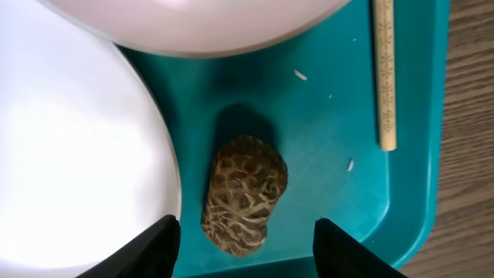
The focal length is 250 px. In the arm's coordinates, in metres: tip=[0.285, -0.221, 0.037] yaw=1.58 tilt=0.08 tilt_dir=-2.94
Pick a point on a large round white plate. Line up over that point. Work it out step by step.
Large round white plate: at (89, 177)
Going straight down, the gripper lands at: (246, 206)
Offset right in the picture ≈ -0.078 m
Offset up in the picture ≈ 0.002 m
Picture right, in the arm's axes = (cos(yaw), sin(yaw)) = (cos(1.58), sin(1.58)) = (-0.009, 1.000)
Picture up, in the arm's axes = (-sin(yaw), cos(yaw)) = (-1.000, -0.009)
Move = offset right × picture right + offset up × picture up = -0.078 × (-0.009, 1.000) + 0.002 × (-1.000, -0.009) = (-0.001, -0.078) m
Goal = tip + move = (0.285, -0.221) + (-0.001, -0.078) = (0.284, -0.299) m
Length of the move = √((-0.001)² + (-0.078)²) = 0.078 m
Lined up before moving (within 0.02 m)? 0.078 ≥ 0.02, so no
